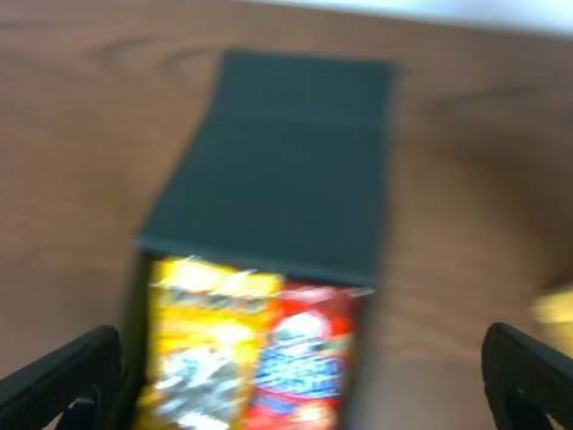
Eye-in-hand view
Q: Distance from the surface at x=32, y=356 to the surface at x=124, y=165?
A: Close to 8.6 inches.
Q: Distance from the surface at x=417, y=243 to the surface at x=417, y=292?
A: Close to 1.8 inches.
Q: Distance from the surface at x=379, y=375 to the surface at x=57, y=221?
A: Close to 14.7 inches.
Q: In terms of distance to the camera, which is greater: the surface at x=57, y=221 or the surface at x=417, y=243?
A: The surface at x=57, y=221 is further away.
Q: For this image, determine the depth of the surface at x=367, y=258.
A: 11.8 inches or so.
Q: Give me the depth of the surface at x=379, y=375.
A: 13.7 inches or so.
